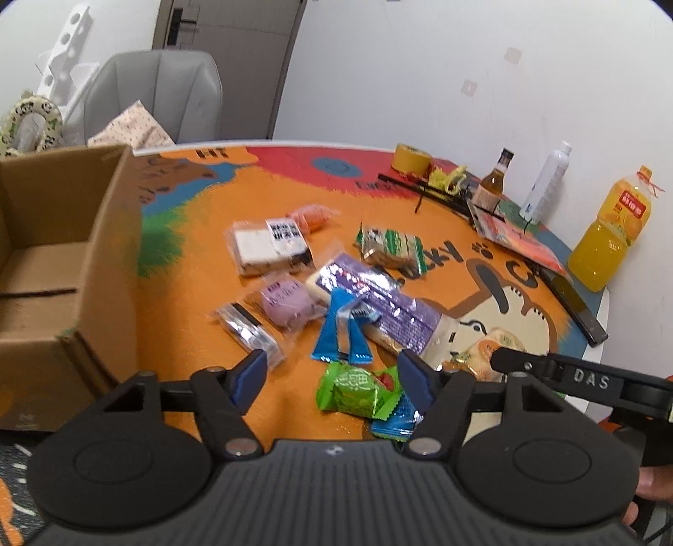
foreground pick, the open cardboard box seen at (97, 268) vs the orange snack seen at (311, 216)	open cardboard box
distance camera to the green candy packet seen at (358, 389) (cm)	18
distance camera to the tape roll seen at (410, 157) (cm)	59
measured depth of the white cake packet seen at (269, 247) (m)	0.27
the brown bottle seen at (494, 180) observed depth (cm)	53
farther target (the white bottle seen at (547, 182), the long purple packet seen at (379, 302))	white bottle
